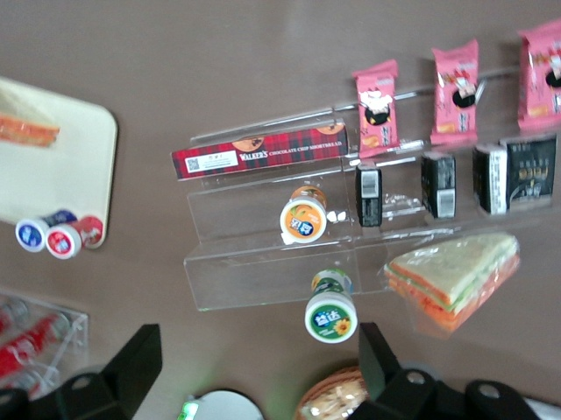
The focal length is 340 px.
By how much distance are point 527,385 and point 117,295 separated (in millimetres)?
788

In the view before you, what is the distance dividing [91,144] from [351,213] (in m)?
0.471

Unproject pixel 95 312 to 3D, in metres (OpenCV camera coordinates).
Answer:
(-0.394, 0.215, 0.700)

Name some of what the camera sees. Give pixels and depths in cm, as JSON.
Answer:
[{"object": "tray", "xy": [60, 184], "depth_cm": 62.9}, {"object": "sandwich", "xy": [26, 122], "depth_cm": 55.4}]

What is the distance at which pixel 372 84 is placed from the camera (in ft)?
1.453

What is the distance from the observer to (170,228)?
24.46 inches

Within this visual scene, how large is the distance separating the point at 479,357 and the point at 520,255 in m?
0.202

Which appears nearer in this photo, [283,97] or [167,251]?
[283,97]

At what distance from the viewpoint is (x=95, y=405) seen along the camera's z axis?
81mm

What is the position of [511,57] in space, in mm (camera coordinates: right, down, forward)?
(318, -215, 469)

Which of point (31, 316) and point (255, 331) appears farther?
point (31, 316)

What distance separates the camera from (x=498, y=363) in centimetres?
59.4

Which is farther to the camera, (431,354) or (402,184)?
(431,354)

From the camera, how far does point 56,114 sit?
59.2cm

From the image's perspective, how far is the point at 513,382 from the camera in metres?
0.599

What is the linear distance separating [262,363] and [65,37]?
68.5 cm

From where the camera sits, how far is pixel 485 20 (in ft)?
1.517

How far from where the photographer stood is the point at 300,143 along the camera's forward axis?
0.432m
